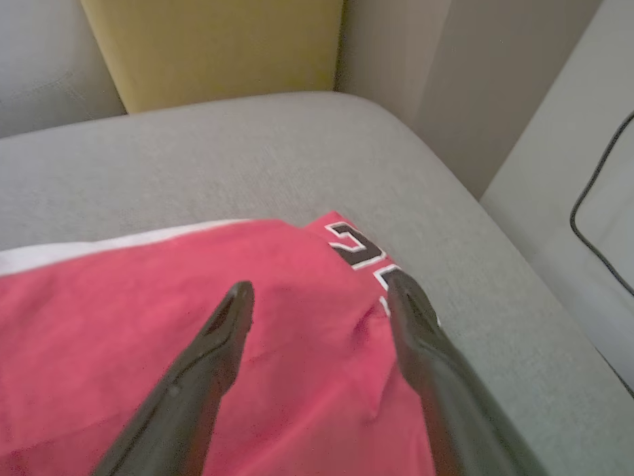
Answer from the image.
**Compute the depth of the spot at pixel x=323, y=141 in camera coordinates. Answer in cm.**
Close to 33.4 cm.

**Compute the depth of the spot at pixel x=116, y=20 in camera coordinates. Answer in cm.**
Close to 36.8 cm.

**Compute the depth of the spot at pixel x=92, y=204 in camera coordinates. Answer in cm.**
Close to 25.8 cm.

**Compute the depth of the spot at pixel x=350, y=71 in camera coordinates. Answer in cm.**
Close to 51.4 cm.

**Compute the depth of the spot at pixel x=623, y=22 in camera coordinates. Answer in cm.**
Close to 39.3 cm.

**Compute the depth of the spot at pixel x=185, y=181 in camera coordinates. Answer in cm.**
Close to 28.4 cm.

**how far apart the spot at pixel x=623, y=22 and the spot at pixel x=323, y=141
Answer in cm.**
Just about 39.3 cm.

